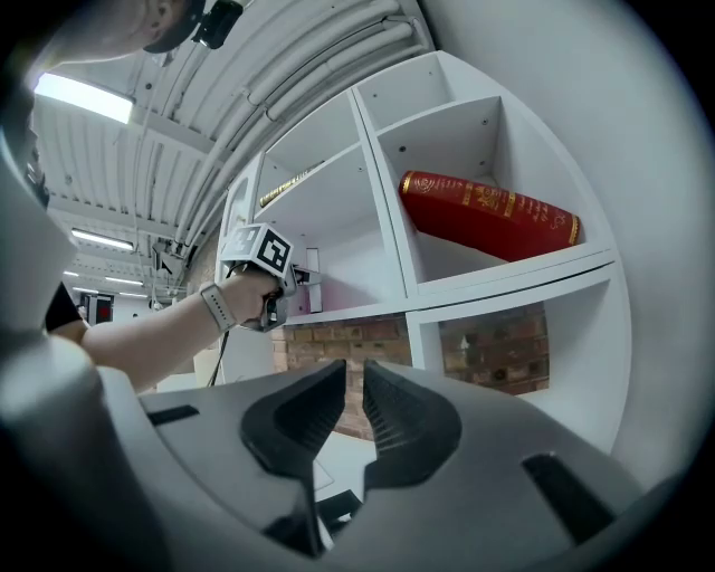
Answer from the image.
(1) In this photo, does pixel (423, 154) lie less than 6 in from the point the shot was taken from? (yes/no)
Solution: no
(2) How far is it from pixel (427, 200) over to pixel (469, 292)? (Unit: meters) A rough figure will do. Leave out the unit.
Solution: 0.15
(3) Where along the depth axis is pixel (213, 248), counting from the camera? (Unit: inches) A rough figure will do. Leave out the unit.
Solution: 64
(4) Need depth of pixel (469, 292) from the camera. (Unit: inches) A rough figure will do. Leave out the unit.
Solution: 7
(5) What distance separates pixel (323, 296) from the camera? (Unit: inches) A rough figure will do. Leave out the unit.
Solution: 23
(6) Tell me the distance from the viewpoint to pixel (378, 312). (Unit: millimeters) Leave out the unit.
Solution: 228
